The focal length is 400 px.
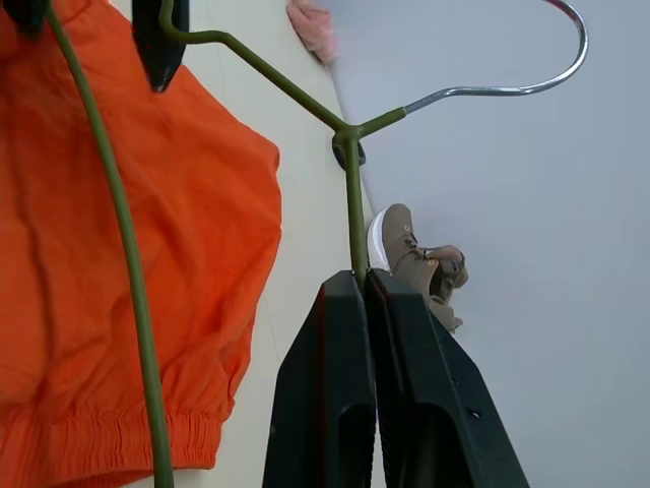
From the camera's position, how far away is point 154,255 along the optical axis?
24.7 centimetres

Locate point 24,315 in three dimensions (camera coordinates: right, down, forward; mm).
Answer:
(-126, 30, 169)

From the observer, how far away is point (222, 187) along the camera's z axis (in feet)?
1.153

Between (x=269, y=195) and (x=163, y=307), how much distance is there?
0.618 feet

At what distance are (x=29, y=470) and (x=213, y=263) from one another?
0.538ft

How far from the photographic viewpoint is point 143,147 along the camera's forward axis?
0.279 m

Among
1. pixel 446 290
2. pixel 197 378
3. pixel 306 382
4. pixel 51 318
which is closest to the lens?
pixel 306 382

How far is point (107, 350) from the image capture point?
195mm

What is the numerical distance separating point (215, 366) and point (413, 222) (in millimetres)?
523

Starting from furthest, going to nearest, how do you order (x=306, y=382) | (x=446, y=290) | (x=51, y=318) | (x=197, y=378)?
1. (x=446, y=290)
2. (x=197, y=378)
3. (x=51, y=318)
4. (x=306, y=382)

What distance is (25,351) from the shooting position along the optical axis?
0.538ft

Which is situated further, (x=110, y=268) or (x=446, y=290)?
(x=446, y=290)

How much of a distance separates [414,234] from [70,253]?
582mm

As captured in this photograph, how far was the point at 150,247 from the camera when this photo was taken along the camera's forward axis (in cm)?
24.7

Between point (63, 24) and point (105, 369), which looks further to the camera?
point (63, 24)

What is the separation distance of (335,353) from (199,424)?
204 mm

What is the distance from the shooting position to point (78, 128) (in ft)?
0.757

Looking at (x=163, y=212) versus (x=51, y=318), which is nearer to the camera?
(x=51, y=318)

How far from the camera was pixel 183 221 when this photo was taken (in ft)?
0.928

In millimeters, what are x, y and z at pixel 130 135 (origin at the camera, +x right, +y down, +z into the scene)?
(-128, -74, 271)

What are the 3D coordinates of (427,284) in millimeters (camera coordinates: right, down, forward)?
(147, 54, 549)

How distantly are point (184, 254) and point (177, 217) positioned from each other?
0.027 metres

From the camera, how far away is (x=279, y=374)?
69 millimetres
